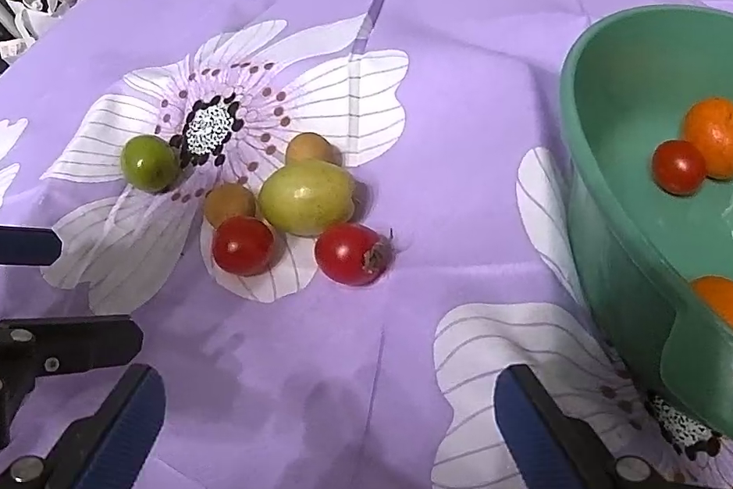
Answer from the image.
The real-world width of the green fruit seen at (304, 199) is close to 1.8 in.
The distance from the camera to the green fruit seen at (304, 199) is 8.3 in.
